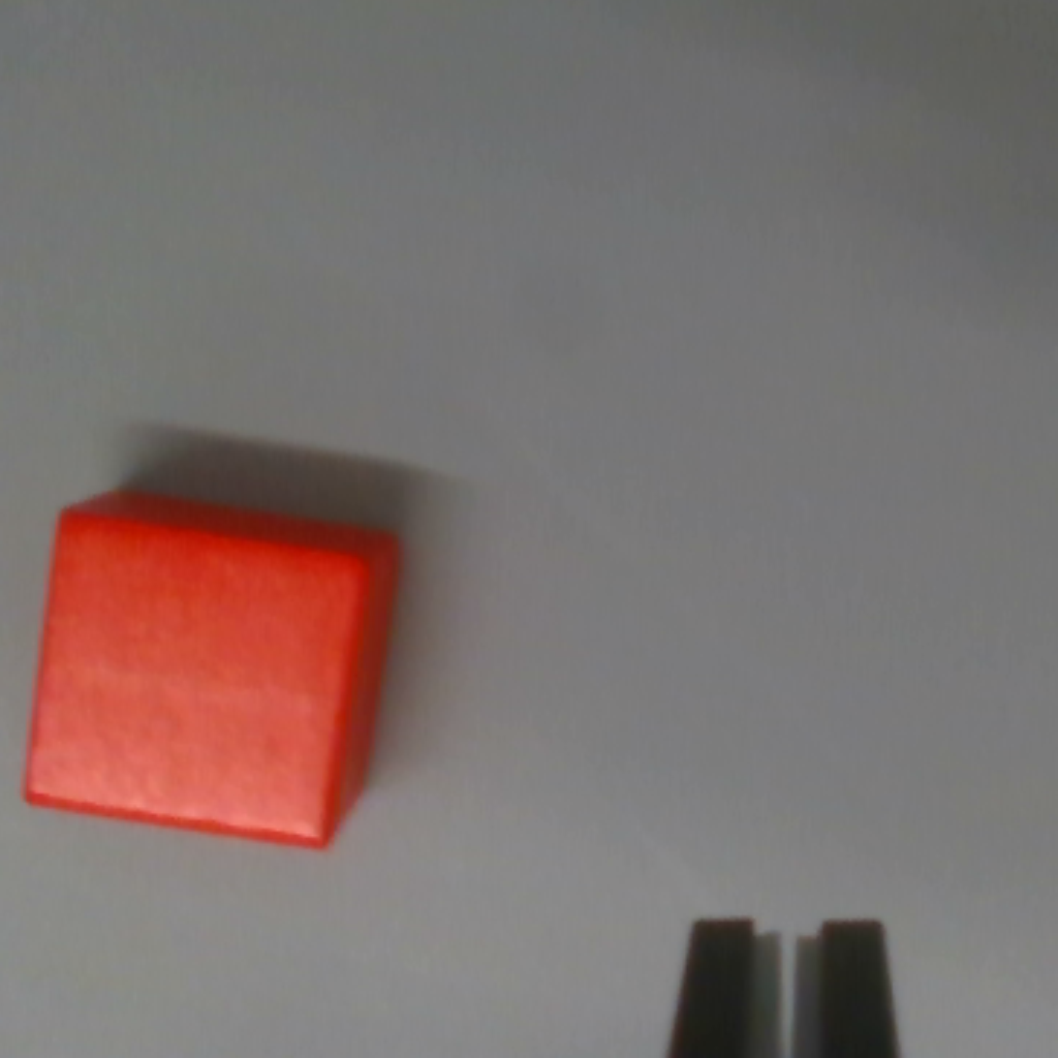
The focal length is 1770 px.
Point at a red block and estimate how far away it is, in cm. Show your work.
Position in the image: (207, 667)
Edges: (41, 641), (380, 693)
Size in pixels = √((380 − 41)² + (693 − 641)²) = 343 px
True size ≈ 4.8 cm
Distance = focal length × true size ÷ size in pixels = 1770 × 4.8 ÷ 343 = 24.8 cm
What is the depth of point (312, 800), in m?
0.259
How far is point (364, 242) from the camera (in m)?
0.274
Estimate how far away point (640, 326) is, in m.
0.275
